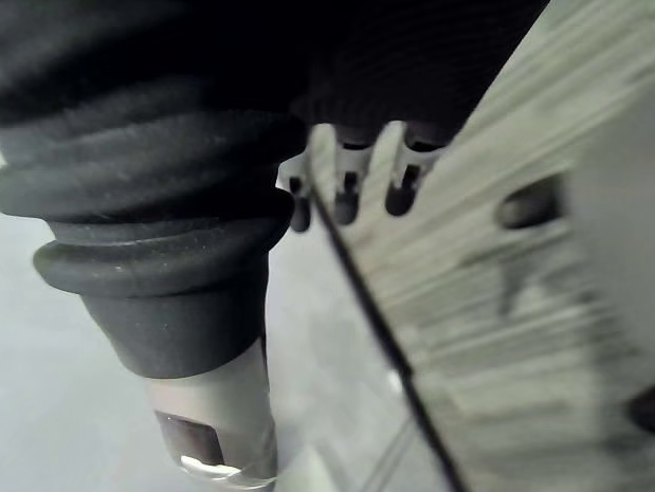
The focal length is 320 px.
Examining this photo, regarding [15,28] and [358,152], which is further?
[358,152]

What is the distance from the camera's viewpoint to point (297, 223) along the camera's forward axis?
161 millimetres

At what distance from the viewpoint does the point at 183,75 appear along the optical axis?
1.70 inches

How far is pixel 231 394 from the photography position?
80 mm

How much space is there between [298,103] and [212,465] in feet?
0.314

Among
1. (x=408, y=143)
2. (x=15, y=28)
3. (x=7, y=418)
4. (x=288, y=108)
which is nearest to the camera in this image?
(x=15, y=28)

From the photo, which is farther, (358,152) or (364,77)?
(358,152)

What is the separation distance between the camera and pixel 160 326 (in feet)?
0.208

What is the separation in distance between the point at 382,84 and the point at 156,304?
6.8cm

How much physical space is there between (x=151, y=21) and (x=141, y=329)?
0.053 m

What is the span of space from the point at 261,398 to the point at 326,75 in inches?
3.29

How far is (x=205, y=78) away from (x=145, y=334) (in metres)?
0.050

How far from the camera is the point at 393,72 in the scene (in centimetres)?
7.1

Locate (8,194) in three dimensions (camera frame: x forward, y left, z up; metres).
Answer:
(0.049, 0.050, 0.008)

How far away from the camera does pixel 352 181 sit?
0.536 feet

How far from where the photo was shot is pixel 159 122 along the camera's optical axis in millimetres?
46

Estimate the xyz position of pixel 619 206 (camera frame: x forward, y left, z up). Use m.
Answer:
(0.285, -0.253, 0.034)

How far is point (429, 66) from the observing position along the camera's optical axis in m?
0.072

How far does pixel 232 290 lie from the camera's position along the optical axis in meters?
0.066

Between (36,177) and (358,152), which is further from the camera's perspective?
(358,152)

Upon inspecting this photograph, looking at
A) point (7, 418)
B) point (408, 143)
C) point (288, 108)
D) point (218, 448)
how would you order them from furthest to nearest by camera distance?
point (7, 418) > point (408, 143) > point (218, 448) > point (288, 108)

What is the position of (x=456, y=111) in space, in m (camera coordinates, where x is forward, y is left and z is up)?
(0.094, -0.037, 0.038)
